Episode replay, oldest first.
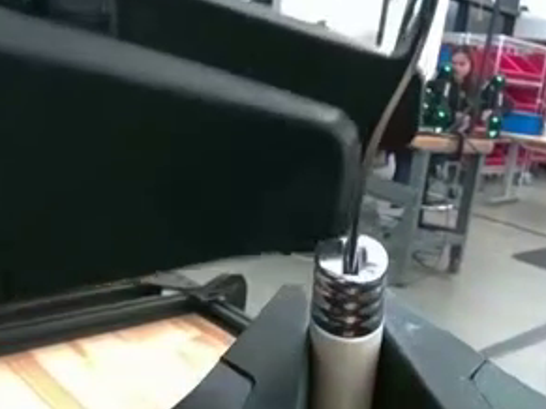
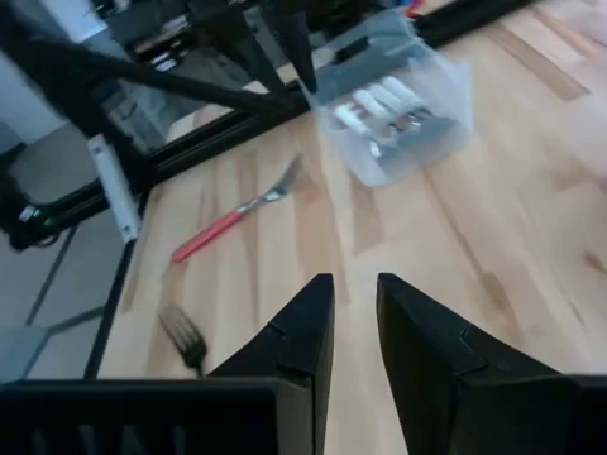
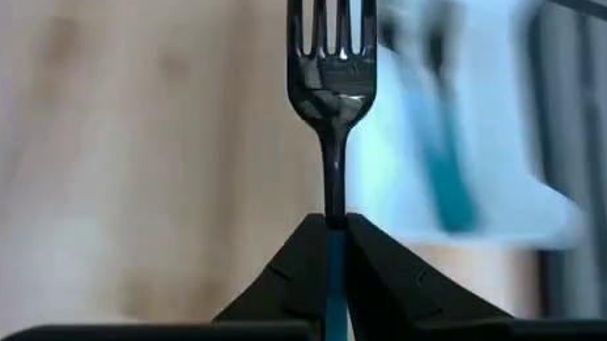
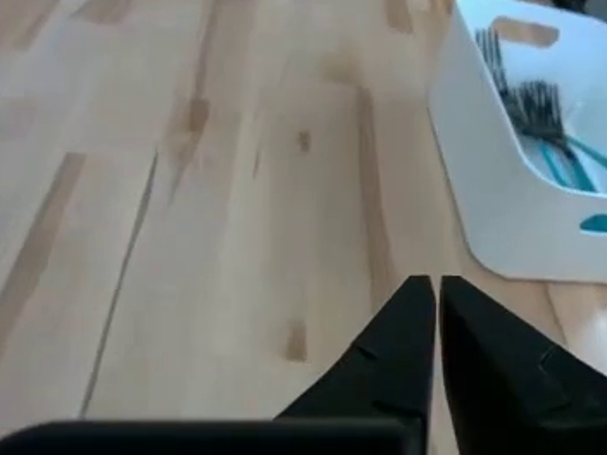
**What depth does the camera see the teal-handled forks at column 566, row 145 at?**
About 0.40 m from the camera.

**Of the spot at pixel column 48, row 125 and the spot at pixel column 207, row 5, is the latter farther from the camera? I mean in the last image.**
Yes.

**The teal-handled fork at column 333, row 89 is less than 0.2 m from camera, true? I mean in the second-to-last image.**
Yes.

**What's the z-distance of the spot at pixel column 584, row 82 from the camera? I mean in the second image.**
Looks like 0.37 m.

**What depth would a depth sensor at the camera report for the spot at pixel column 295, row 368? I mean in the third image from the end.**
Roughly 0.06 m.

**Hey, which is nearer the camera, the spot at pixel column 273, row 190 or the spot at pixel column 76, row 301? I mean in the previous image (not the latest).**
The spot at pixel column 76, row 301 is closer to the camera.

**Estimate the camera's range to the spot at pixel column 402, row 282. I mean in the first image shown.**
Around 3.43 m.

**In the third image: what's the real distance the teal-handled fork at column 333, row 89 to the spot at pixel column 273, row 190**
Looks like 0.17 m.

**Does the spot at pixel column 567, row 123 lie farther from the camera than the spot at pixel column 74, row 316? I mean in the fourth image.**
Yes.

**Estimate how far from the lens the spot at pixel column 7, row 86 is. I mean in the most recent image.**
0.34 m.

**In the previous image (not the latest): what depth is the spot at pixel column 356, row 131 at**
0.30 m from the camera.

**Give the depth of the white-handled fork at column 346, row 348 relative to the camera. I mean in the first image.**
It's 0.08 m away.

